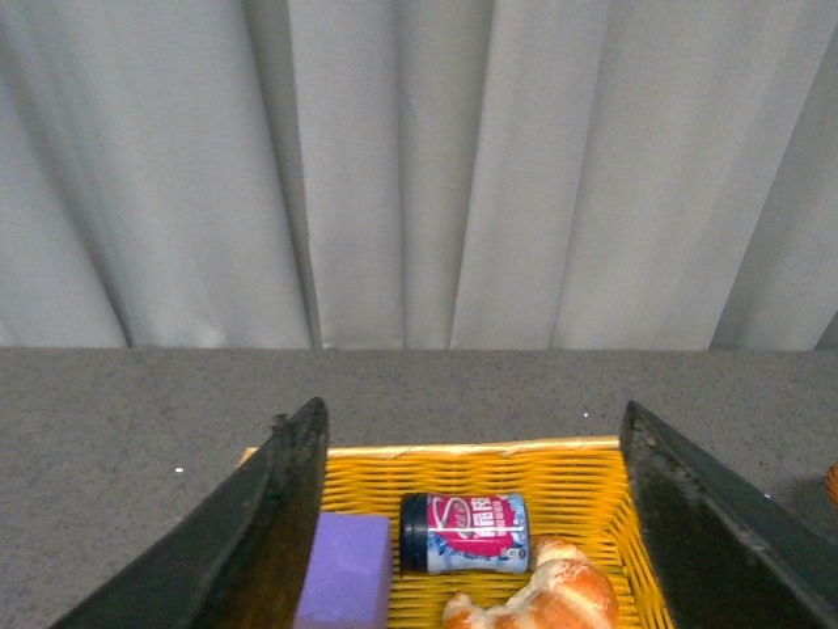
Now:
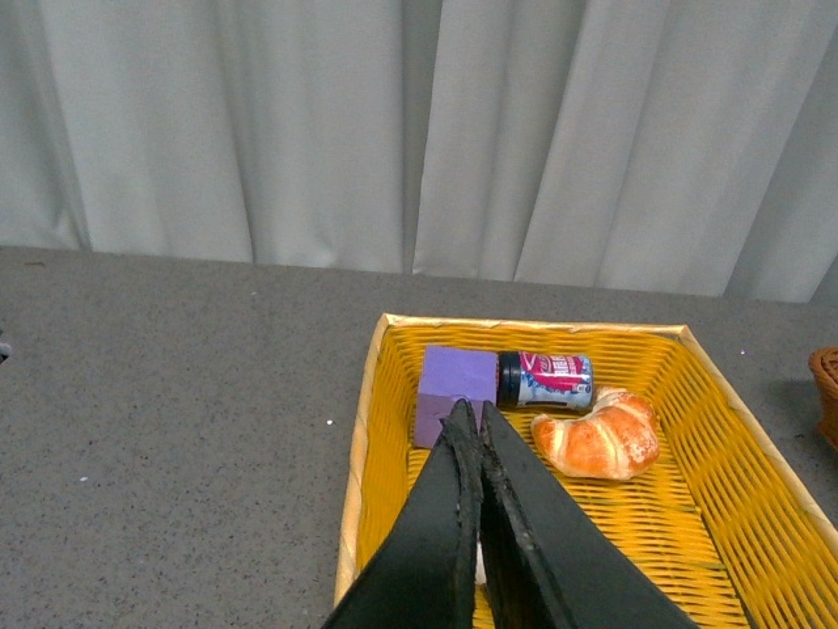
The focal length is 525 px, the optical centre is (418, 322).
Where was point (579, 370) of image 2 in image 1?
[509, 521]
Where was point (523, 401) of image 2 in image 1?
[435, 571]
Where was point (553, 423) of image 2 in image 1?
[470, 621]
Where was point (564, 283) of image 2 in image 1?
[513, 347]
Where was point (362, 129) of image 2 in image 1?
[222, 185]
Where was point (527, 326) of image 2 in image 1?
[443, 452]
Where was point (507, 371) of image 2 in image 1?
[410, 529]
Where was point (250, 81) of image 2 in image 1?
[73, 130]
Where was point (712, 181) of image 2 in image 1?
[688, 219]
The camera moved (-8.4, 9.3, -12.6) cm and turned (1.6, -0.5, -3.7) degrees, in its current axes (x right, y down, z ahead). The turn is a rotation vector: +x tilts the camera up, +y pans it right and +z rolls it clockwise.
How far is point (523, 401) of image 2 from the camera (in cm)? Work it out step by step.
In image 1: (435, 571)
Lens distortion: small
Without the rotation = (435, 571) rotated by (-1.6, 0.5, 3.7) degrees = (423, 590)
Disparity in y = 590 - 401 = 189 px
Pixels from centre = 590 - 322 = 268 px
Depth = (focal length × move down - pixels from centre × move ahead) / disparity = (525 × 9.3 - 268 × (-12.6)) / 189 = (4882.5 - (-3376.8)) / 189 = 8259.3 / 189 = 43.7 cm
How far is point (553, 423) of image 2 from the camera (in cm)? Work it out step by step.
In image 1: (470, 621)
Lens distortion: small
Without the rotation = (470, 621) rotated by (-1.6, 0.5, 3.7) degrees = (455, 644)
Disparity in y = 644 - 423 = 221 px
Pixels from centre = 644 - 322 = 322 px
Depth = (focal length × move down - pixels from centre × move ahead) / disparity = (525 × 9.3 - 322 × (-12.6)) / 221 = (4882.5 - (-4057.2)) / 221 = 8939.7 / 221 = 40.5 cm
